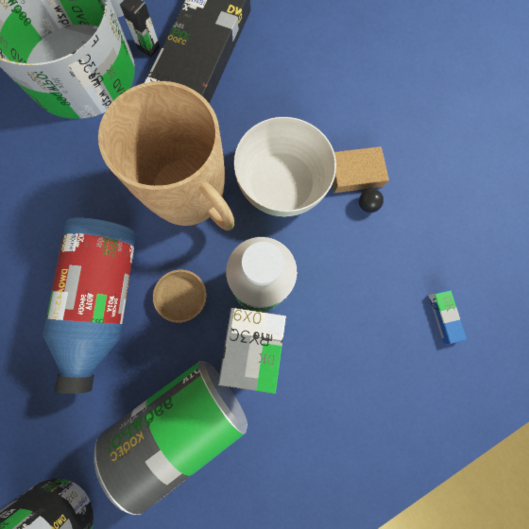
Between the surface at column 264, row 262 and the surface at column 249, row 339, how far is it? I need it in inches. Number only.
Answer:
2.2
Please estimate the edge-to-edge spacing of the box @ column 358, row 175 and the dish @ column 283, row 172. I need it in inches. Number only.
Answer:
0.4
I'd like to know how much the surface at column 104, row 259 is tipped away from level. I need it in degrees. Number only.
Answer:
37
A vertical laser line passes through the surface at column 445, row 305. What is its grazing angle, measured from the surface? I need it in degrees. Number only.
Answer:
90
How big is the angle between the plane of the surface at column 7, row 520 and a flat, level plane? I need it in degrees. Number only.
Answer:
90
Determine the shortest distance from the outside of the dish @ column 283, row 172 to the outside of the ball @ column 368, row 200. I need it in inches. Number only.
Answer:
1.6
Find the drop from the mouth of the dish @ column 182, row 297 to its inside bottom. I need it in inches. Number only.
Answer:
0.4
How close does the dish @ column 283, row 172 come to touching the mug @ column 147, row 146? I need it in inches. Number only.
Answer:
0.4
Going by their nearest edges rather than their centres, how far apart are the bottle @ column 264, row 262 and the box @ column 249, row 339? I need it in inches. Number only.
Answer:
0.2
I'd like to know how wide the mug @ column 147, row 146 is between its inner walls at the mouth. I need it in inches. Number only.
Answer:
3.5
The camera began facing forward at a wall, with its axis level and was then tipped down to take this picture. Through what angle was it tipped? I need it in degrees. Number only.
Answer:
79
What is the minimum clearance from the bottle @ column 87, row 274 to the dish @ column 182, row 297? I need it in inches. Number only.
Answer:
1.0
